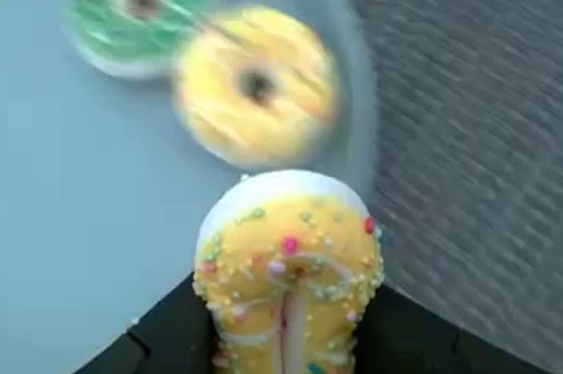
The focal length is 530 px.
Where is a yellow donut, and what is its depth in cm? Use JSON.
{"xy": [257, 86], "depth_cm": 17.7}
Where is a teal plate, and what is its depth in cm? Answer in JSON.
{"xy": [12, 184], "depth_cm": 19.6}
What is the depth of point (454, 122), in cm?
18.6
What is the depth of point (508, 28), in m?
0.189
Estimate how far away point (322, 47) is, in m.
0.178
